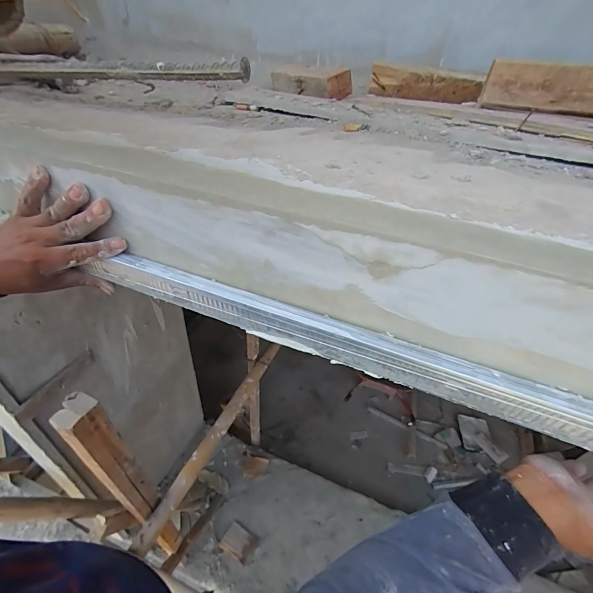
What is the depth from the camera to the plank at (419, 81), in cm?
64.7
